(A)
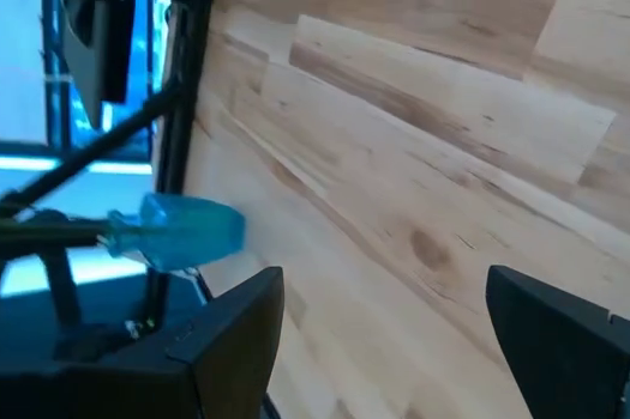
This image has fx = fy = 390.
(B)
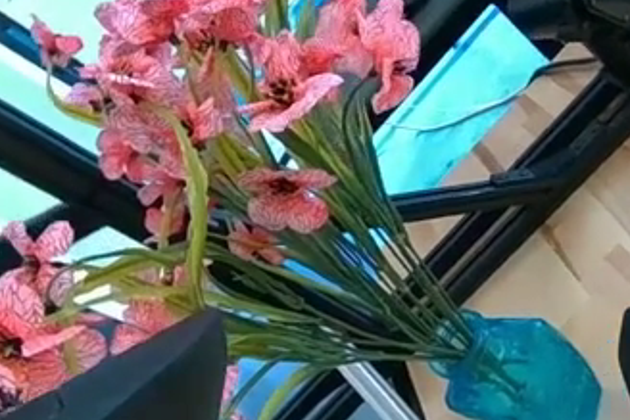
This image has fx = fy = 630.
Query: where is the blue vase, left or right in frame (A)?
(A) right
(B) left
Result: B
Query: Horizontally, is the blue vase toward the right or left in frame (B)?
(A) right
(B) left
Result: A
